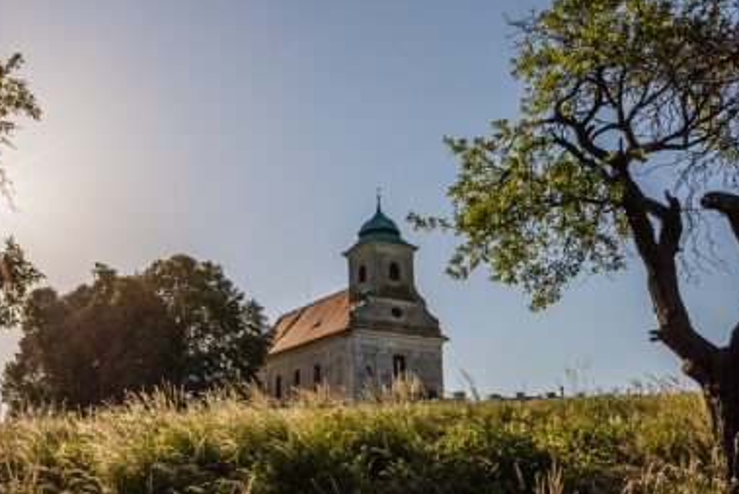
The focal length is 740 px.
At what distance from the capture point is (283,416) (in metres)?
9.94

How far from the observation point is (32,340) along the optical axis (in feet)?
116

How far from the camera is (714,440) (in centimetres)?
843

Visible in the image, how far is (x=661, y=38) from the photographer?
360 inches

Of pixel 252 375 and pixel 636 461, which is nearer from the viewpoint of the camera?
pixel 636 461

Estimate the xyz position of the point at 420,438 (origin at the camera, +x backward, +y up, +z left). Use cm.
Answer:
(-904, -235, -60)

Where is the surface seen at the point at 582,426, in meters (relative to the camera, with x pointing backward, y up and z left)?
(-9.67, -2.30, -2.68)

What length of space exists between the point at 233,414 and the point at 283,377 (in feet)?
152

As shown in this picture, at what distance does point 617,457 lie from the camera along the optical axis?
8.66 meters

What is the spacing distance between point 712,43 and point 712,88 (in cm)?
49

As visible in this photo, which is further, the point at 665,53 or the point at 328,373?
the point at 328,373

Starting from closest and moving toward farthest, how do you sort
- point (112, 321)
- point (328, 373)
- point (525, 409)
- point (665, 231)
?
point (665, 231) → point (525, 409) → point (112, 321) → point (328, 373)

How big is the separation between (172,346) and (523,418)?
2361cm

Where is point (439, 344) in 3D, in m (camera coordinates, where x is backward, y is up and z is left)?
(-52.62, -6.95, -4.83)

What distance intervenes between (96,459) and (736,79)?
8715 mm

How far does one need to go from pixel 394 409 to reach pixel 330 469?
2407mm

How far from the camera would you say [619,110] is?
9.87 metres

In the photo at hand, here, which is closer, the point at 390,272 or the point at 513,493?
the point at 513,493

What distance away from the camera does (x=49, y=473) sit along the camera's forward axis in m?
8.50

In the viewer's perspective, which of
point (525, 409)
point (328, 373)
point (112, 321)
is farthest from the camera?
point (328, 373)

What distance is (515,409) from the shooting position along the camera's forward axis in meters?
11.8

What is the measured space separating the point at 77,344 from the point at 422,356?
25997 mm

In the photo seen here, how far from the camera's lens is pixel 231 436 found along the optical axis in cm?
905
